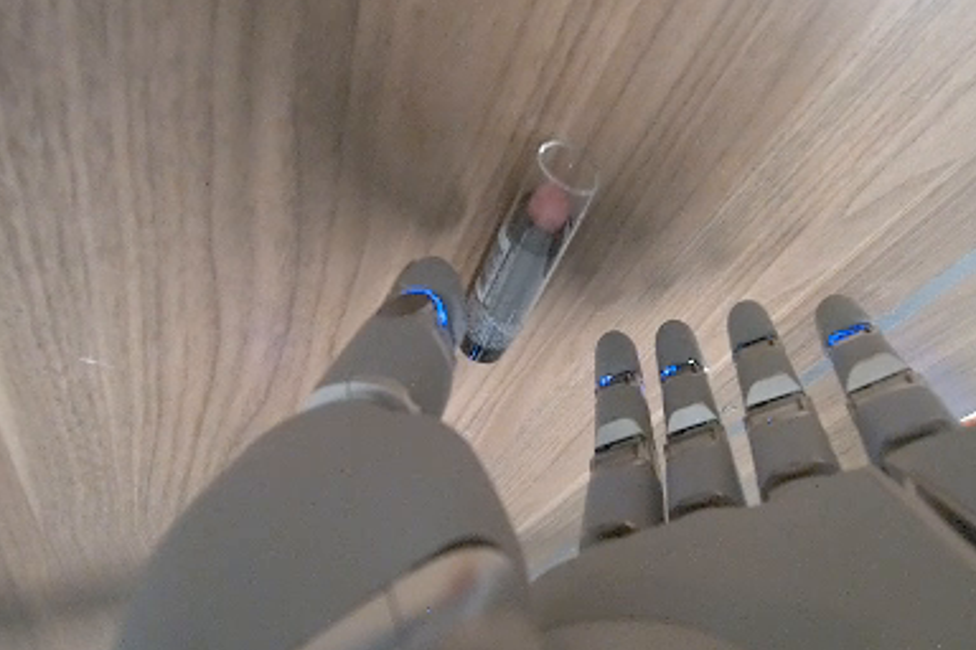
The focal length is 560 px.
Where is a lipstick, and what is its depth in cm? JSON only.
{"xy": [522, 252], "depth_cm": 16.2}
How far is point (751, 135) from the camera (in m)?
0.167
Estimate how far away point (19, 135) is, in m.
0.119
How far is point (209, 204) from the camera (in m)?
0.143
